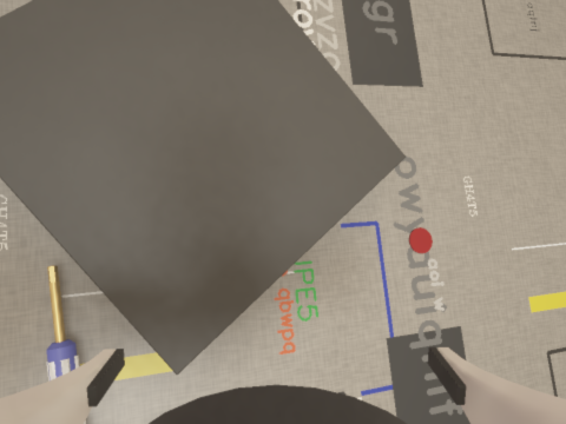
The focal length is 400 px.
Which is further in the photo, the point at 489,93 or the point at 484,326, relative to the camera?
the point at 489,93

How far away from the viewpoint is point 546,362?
1.144 ft

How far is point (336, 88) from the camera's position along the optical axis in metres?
0.282

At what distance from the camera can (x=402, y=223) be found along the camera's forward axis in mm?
330

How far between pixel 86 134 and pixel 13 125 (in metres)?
0.037

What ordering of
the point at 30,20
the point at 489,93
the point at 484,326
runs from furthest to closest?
the point at 489,93 > the point at 484,326 > the point at 30,20

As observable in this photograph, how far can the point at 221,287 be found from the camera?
0.780 ft

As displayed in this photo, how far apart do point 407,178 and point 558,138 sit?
0.177m

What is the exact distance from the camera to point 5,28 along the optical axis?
0.740 ft

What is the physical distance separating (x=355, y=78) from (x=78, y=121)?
21.8cm

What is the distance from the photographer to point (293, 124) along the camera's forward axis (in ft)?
0.879

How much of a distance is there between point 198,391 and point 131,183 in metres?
0.144

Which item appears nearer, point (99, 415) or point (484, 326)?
point (99, 415)

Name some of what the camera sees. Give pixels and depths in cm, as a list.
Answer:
- screwdriver (63, 346): 23.3 cm
- box (165, 146): 24.1 cm
- coin (420, 240): 32.9 cm

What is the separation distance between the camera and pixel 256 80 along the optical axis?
26.5 centimetres

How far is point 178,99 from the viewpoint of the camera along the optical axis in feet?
0.814

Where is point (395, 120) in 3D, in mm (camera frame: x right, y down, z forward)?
(96, -78, 343)

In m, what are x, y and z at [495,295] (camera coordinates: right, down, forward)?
(0.181, 0.071, 0.345)
